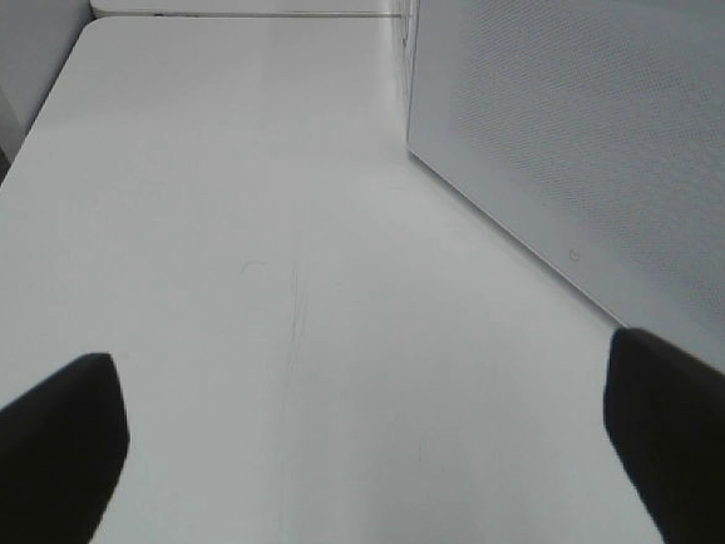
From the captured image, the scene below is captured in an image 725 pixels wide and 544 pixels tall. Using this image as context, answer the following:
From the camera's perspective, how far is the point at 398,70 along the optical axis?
622 millimetres

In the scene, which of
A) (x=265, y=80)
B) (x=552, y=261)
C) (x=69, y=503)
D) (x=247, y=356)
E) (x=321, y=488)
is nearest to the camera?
(x=69, y=503)

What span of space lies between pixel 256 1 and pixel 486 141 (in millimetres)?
394

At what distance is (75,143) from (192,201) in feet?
0.443

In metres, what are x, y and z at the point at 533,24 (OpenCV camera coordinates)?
(0.101, -0.146, 0.359)

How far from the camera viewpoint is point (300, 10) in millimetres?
687

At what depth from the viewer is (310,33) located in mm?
663

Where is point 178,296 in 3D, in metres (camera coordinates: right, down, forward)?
(-0.133, 0.017, 0.452)

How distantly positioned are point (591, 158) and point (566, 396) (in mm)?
153

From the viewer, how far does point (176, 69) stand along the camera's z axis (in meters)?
0.621

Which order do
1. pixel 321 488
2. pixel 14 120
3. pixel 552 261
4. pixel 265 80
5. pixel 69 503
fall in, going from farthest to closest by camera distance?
pixel 265 80 > pixel 14 120 > pixel 552 261 > pixel 321 488 > pixel 69 503

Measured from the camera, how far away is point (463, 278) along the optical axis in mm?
462

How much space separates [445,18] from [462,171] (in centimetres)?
12.1

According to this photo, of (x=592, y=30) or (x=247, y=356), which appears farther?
(x=247, y=356)

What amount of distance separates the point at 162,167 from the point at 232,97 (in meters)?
0.110

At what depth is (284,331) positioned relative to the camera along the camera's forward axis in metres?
0.435

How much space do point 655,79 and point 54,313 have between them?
409 millimetres

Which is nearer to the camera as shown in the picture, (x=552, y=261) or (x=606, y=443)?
(x=606, y=443)

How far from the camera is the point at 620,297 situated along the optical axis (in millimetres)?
420

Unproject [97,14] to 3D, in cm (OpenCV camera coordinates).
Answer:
(-29.9, -29.1, 68.9)

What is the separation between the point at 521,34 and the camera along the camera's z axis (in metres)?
0.371

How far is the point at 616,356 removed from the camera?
0.117m

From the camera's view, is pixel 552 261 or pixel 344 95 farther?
pixel 344 95
